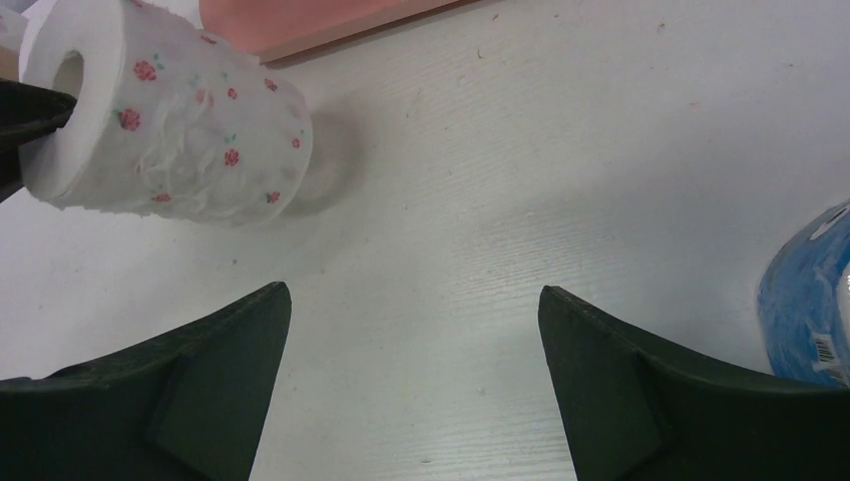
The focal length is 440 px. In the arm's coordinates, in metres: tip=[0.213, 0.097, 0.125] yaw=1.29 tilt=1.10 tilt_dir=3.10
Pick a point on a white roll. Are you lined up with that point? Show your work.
White roll: pixel (181, 144)
Spot straight below the gripper: (505, 303)
Offset right in the picture ~ -0.127 m
Offset up in the picture ~ 0.075 m
Picture right, in the arm's axes = (cos(yaw), sin(yaw)) = (cos(1.29), sin(1.29)) = (0.277, 0.961)
Picture up, in the arm's axes = (-sin(yaw), cos(yaw)) = (-0.961, 0.277)
Move = offset right * picture right + offset up * picture up = -0.127 * (0.277, 0.961) + 0.075 * (-0.961, 0.277) = (-0.107, -0.101) m
New position = tip + move = (0.213, 0.097) + (-0.107, -0.101) = (0.106, -0.004) m
Distance to move = sqrt((-0.107)**2 + (-0.101)**2) = 0.147 m
Lined up (within 0.02 m)? 0.147 >= 0.02, so no
